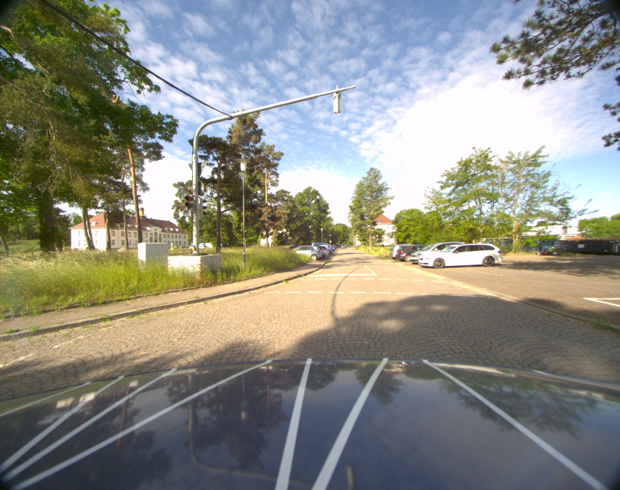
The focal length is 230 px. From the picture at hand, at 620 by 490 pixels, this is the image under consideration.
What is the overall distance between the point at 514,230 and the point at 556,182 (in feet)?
16.4

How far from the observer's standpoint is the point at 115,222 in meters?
47.8

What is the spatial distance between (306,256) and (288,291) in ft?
34.0

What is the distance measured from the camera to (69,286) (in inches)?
242

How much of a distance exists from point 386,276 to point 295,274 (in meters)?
4.81

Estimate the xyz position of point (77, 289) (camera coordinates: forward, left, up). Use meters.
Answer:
(6.07, 6.31, -1.21)

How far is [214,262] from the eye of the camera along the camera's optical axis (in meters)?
9.17

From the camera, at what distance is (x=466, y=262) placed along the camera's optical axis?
1343cm

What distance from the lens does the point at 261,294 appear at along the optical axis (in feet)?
26.4

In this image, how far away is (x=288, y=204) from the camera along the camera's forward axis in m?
70.9

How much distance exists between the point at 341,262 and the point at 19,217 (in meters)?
20.5

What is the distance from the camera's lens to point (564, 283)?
824 cm

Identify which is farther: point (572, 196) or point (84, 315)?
point (572, 196)

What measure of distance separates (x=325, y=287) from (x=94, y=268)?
753 cm

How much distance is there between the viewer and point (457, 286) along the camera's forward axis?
909 centimetres

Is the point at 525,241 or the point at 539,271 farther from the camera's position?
the point at 525,241

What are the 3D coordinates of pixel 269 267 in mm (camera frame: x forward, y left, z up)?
(12390, 2247, -1233)

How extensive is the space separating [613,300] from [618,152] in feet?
18.3

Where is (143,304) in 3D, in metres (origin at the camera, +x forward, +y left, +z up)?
(6.41, 4.77, -1.72)

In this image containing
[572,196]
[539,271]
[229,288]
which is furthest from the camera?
[572,196]

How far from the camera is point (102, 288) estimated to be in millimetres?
6384

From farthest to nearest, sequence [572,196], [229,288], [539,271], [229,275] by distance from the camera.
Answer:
[572,196], [539,271], [229,275], [229,288]

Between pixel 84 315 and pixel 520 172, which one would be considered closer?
pixel 84 315
